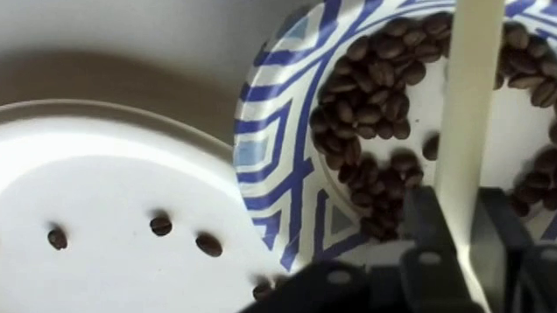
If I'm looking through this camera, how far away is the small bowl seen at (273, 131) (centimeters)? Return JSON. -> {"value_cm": 22.0}
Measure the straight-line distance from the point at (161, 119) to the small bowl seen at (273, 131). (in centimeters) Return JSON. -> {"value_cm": 5.8}
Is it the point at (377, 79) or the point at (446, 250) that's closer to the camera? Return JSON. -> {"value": "point at (446, 250)"}
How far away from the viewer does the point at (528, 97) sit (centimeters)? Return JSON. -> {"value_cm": 22.6}
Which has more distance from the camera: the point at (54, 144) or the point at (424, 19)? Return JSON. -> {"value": "point at (54, 144)"}
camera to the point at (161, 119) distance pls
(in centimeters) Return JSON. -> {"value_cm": 25.8}
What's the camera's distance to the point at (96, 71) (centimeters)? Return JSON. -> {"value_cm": 26.7}
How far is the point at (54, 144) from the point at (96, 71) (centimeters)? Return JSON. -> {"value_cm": 3.5}
